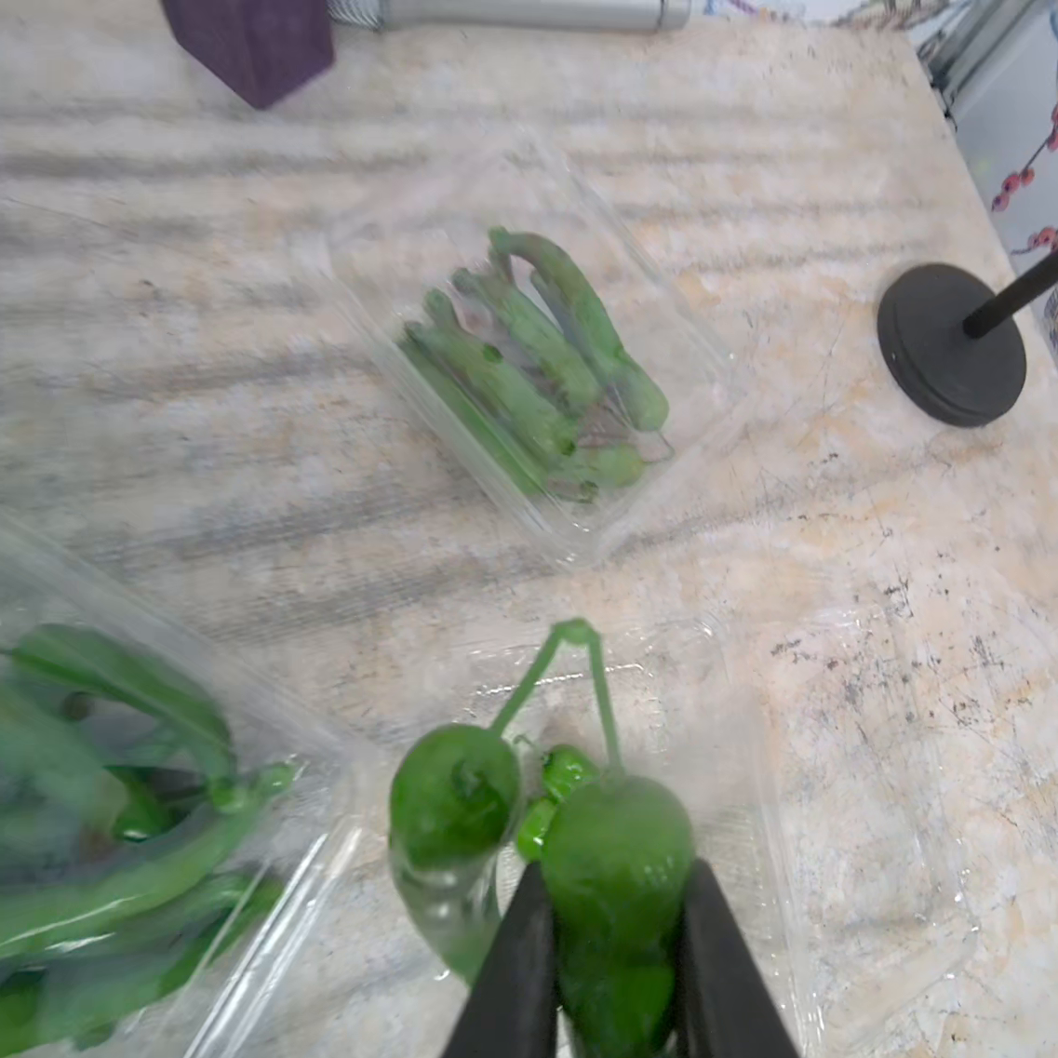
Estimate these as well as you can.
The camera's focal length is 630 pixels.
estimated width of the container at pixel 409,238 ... 21.6 cm
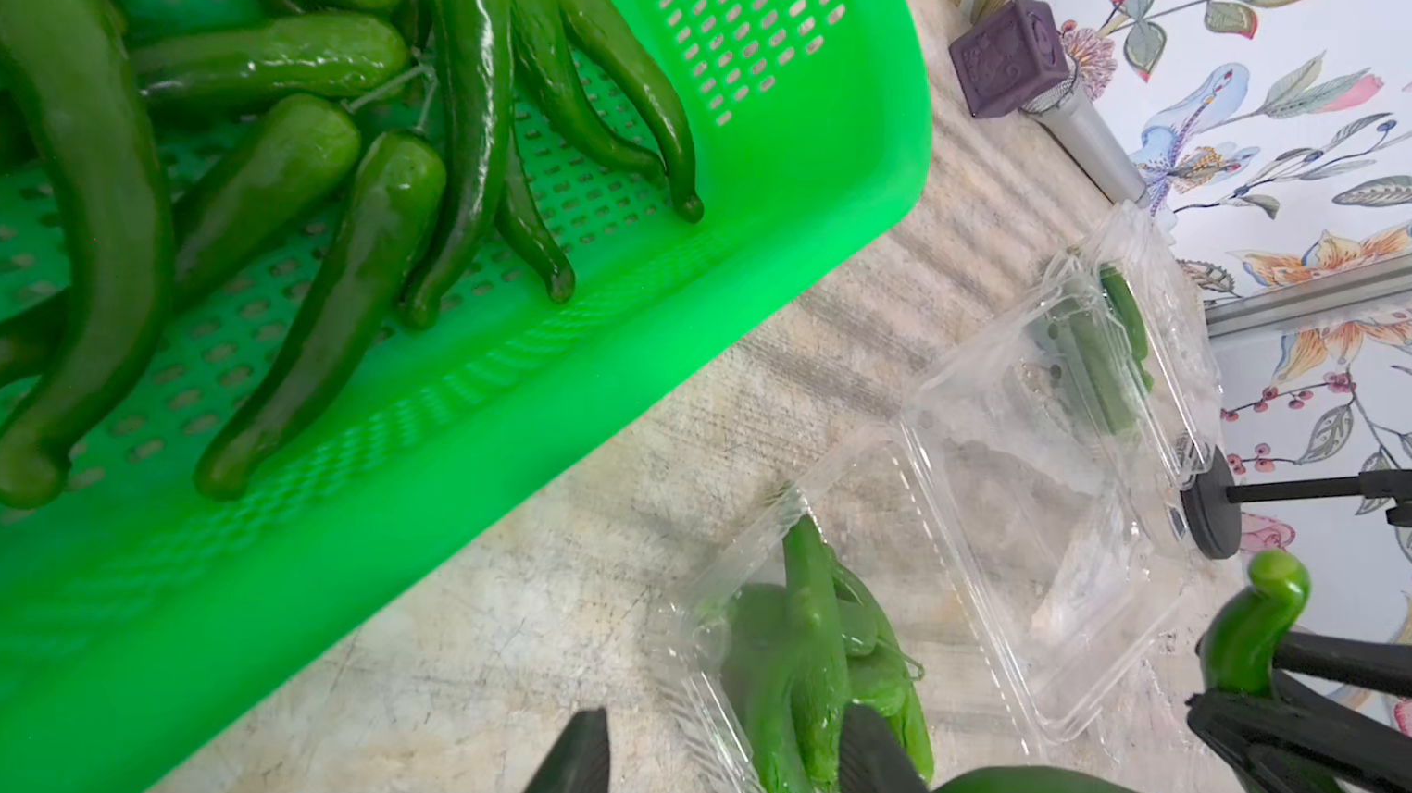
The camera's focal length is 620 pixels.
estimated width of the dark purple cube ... 7.4 cm
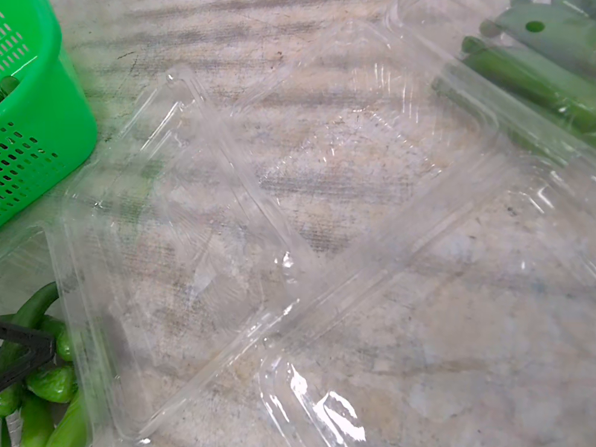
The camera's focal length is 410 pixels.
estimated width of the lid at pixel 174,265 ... 17.8 cm
